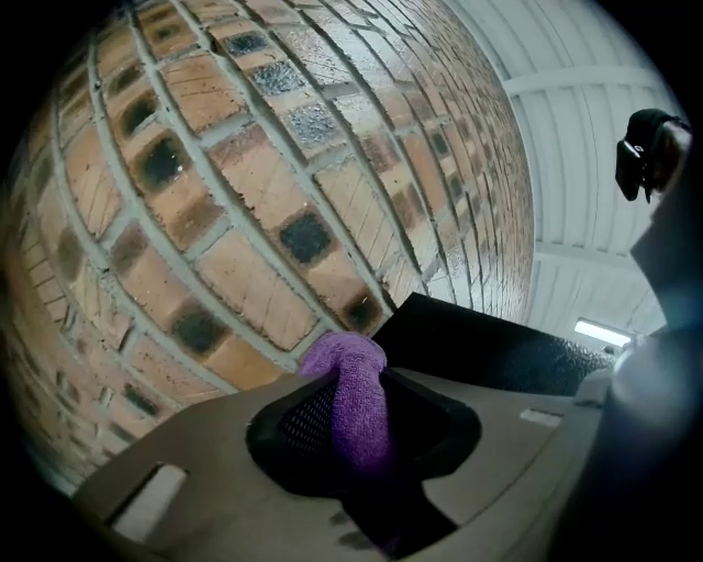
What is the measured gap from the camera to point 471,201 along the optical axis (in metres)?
0.262

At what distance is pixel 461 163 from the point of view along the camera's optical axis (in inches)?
8.96

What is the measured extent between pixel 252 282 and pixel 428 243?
214 millimetres

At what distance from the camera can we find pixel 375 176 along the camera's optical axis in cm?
15.3

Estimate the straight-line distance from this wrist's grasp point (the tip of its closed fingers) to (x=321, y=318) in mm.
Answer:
66

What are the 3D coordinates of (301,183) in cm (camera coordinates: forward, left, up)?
(12.2, 4.6, 8.2)

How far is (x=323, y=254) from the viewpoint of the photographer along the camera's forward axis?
0.476 ft

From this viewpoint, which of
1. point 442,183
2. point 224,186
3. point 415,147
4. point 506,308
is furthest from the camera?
point 506,308

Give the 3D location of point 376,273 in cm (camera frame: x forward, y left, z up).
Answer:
(18.0, -2.1, 0.9)

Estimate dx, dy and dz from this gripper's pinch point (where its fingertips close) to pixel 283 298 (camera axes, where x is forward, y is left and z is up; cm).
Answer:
(2.5, 7.0, 4.0)

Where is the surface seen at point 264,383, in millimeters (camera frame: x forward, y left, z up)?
(138, 93, -102)

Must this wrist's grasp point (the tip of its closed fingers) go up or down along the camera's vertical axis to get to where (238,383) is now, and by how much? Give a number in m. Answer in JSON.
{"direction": "down", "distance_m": 0.045}

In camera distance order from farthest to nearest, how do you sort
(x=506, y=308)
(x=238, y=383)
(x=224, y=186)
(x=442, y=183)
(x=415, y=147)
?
1. (x=506, y=308)
2. (x=442, y=183)
3. (x=415, y=147)
4. (x=238, y=383)
5. (x=224, y=186)

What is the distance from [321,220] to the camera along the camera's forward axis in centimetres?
13.8

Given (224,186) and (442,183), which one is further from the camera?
(442,183)

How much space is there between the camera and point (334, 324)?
0.166m

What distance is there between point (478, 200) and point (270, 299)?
399 millimetres

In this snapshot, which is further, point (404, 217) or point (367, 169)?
point (404, 217)

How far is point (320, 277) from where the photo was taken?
14.8cm

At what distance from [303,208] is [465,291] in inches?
13.12

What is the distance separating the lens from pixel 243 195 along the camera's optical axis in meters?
0.102

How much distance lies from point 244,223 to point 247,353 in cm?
11.2

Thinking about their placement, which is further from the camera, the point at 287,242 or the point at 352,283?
the point at 352,283

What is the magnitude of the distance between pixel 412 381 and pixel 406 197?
7.38 inches

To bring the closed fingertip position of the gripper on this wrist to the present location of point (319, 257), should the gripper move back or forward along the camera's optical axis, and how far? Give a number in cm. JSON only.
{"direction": "forward", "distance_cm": 3.4}

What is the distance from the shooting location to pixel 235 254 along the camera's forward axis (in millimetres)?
109
